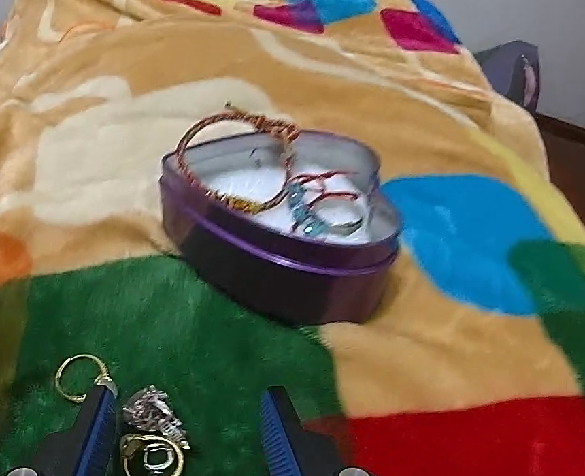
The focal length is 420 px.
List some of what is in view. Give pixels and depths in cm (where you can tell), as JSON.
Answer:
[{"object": "silver ring", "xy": [155, 414]}, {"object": "gold ring", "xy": [77, 378]}, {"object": "purple heart-shaped tin", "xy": [281, 267], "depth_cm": 13.6}, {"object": "colourful fleece blanket", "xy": [196, 63], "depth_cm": 29.9}, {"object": "gold hoop", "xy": [153, 462]}]

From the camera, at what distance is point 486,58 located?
47.54 inches

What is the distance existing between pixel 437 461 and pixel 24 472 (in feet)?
0.374

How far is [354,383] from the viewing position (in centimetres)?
13.3

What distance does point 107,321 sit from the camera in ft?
0.480

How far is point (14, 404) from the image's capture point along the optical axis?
11.5 centimetres

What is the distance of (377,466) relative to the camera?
0.369ft

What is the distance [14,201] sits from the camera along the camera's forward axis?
7.68 inches

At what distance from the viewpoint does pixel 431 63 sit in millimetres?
552

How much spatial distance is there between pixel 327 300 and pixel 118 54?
0.940ft

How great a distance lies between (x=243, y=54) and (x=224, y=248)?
0.729 ft

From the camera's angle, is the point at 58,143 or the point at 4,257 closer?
the point at 4,257

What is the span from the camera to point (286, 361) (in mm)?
140

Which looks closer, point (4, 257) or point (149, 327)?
point (149, 327)

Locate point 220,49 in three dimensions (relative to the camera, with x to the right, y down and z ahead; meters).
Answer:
(-0.049, -0.153, 0.313)

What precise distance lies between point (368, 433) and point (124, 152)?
0.686 feet

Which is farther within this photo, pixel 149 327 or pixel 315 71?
pixel 315 71

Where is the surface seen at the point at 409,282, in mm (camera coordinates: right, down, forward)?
(50, 17, 172)
